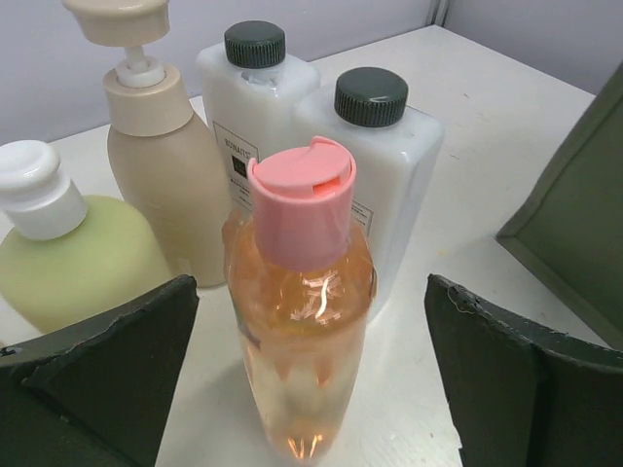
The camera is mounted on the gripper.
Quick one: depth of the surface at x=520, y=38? Depth: 24.7 in.
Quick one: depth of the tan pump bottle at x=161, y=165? Depth: 8.8 in.
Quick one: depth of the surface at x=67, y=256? Depth: 7.0 in.
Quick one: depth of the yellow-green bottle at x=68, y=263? Depth: 7.0 in.
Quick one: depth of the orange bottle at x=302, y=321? Depth: 4.6 in.
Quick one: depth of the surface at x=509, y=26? Depth: 25.0 in.
